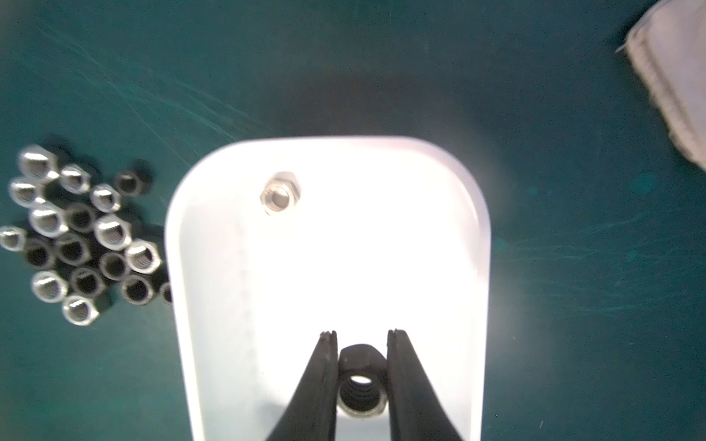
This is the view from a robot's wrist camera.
So how far away from us is the single hex nut located at <359, 356> in this picture in mm? Format: JSON
Answer:
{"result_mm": 86}
I need to know: is the point at <91, 258> nearer the camera than the point at <331, 379> is? Format: JSON
Answer:
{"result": false}
Of the point at <249, 329> and the point at <177, 234>, is the latter farther from the camera? Format: JSON
Answer:
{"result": false}
camera to the point at <99, 357> distance pls
Give it in mm. Format: JSON
Answer:
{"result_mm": 206}
